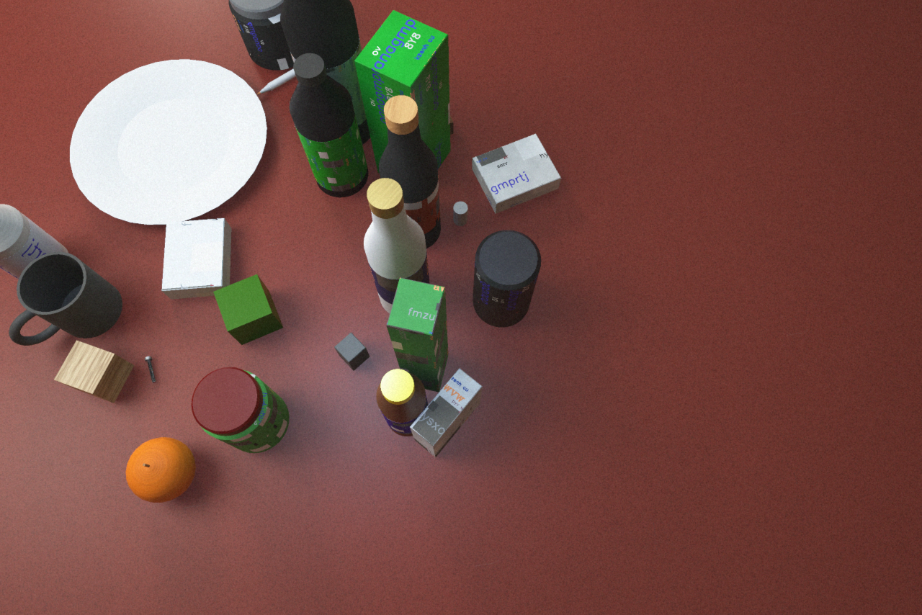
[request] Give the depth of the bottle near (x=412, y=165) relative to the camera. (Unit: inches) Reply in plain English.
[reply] 25.4 inches from the camera.
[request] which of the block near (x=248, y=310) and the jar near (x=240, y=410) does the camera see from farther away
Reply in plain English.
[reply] The block is the more distant one.
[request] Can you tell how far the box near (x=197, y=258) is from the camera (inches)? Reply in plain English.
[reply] Somewhere near 30.0 inches.
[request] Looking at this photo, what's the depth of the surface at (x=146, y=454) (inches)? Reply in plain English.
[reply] That's 25.8 inches.
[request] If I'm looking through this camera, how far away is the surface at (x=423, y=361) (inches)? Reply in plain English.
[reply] 24.7 inches.
